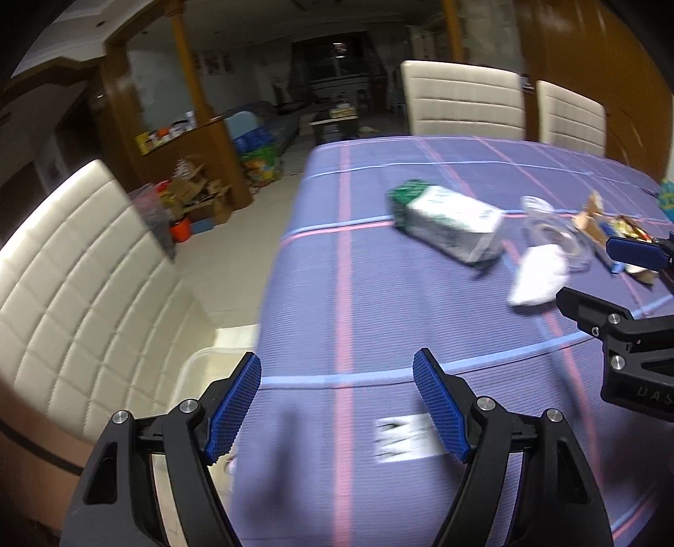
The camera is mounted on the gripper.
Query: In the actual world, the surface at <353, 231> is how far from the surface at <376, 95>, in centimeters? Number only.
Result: 594
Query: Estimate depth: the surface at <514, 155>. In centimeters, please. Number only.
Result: 38
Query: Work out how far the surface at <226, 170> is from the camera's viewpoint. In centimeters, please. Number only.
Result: 191
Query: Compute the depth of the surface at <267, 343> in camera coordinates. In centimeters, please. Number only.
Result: 19
